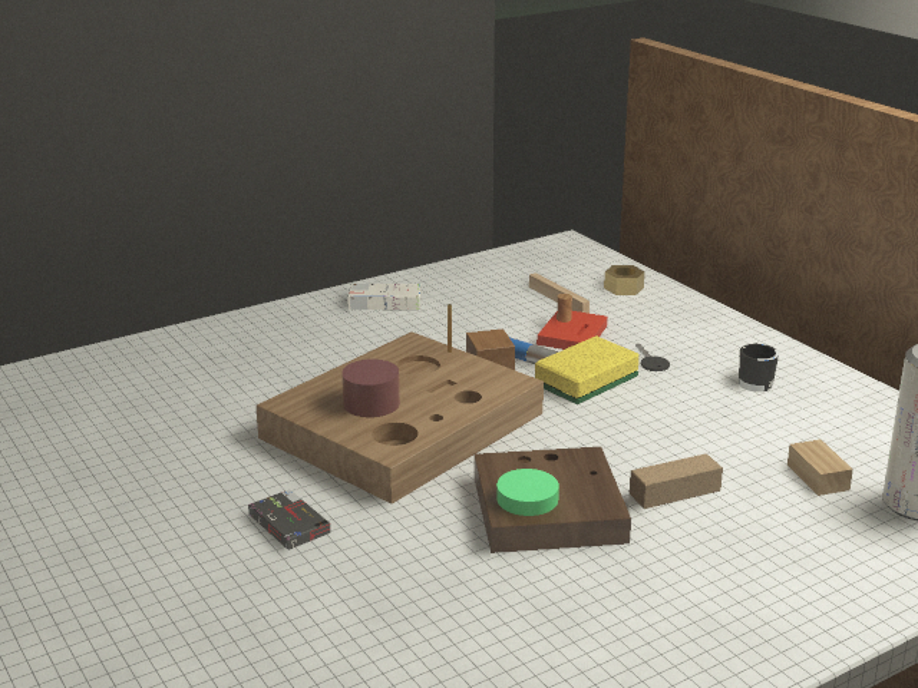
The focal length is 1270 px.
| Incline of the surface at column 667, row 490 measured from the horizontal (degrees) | 90° |
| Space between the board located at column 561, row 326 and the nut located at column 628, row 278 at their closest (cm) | 8 cm |
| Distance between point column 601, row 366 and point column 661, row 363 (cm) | 8 cm |
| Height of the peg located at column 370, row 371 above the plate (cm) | 3 cm |
